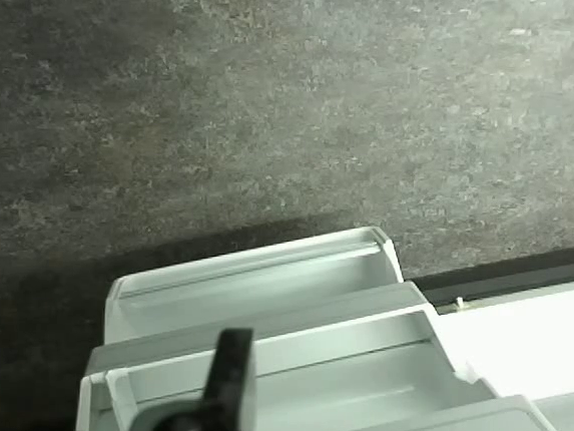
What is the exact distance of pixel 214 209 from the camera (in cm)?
133.9

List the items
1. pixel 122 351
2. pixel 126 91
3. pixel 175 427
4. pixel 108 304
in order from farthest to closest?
1. pixel 126 91
2. pixel 108 304
3. pixel 122 351
4. pixel 175 427

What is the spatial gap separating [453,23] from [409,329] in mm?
681

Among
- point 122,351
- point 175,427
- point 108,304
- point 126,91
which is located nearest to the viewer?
point 175,427

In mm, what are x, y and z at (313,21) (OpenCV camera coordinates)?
(45, -332, 1286)

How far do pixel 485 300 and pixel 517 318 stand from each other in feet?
0.206

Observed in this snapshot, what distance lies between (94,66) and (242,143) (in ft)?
0.915

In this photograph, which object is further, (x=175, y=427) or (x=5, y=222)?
(x=5, y=222)

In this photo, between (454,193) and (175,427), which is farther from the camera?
(454,193)

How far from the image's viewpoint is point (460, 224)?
1.391m

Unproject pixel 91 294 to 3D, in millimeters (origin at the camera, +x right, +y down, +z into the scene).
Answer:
(-356, 145, 1347)

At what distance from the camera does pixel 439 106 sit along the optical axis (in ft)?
4.394

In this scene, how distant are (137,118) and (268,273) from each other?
1.329 feet

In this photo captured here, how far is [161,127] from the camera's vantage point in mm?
1299

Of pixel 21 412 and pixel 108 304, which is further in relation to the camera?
pixel 21 412

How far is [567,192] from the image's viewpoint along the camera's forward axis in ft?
4.589

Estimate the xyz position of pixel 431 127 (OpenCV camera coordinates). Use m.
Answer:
(0.263, -0.159, 1.346)

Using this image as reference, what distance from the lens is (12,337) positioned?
1348 millimetres

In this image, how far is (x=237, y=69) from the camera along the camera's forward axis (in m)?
1.291

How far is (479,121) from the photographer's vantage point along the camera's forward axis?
1352mm

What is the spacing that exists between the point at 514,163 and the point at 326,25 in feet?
1.428

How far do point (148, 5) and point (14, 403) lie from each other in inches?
30.05

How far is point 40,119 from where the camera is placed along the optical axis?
127.6 centimetres
